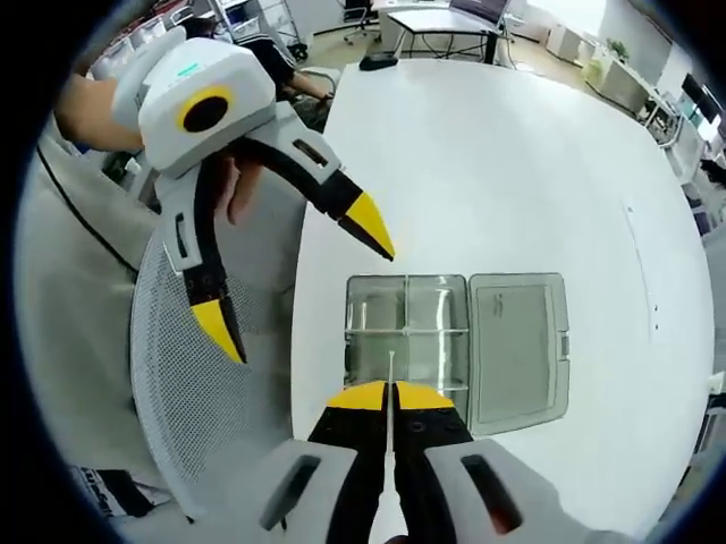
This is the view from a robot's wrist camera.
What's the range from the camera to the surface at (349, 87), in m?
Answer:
0.417
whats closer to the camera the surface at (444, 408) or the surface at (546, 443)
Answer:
surface at (444, 408)
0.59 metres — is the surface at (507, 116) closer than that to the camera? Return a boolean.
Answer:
true
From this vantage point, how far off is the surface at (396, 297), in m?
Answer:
0.270
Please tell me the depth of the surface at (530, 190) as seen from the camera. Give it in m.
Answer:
0.293
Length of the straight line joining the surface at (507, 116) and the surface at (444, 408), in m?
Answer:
0.506
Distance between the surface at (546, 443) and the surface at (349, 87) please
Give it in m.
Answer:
0.735
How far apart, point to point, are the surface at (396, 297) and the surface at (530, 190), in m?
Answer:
0.257
